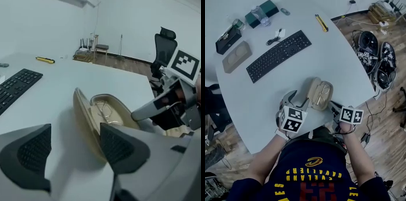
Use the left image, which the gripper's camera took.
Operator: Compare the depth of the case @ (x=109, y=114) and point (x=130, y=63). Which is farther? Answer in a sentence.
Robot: Of the case @ (x=109, y=114) and point (x=130, y=63), the more remote from the camera is point (x=130, y=63).
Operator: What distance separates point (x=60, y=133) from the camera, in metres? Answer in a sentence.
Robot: Measured from the camera, point (x=60, y=133) is 0.19 metres away.
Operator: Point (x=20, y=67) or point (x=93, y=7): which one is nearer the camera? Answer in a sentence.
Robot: Of point (x=20, y=67) and point (x=93, y=7), the one in front from the camera's view is point (x=20, y=67).
